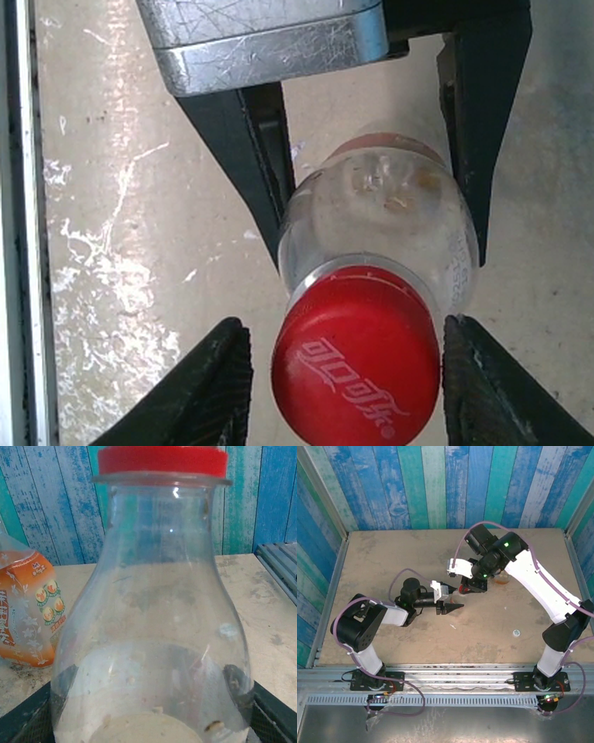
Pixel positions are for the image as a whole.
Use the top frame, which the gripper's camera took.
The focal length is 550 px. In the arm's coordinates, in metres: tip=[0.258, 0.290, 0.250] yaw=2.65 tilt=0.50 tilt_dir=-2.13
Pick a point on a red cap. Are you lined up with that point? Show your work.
Red cap: pixel (355, 376)
Where the gripper would land: (342, 333)
Gap right in the image ≈ 0.002 m
Gap up in the image ≈ -0.008 m
Image right, in the arm's axes = (cos(yaw), sin(yaw)) = (cos(2.65), sin(2.65)) = (-0.882, 0.472)
Image up, in the arm's axes = (-sin(yaw), cos(yaw)) = (-0.472, -0.882)
Move = gap right × image right + gap up × image up = 0.002 × (-0.882, 0.472) + (-0.008) × (-0.472, -0.882) = (0.002, 0.008) m
New position = tip + move = (0.258, 0.290) + (0.002, 0.008) = (0.260, 0.298) m
Distance to move = √(0.002² + 0.008²) = 0.008 m
Lined up (within 0.02 m)? 0.008 < 0.02, so yes
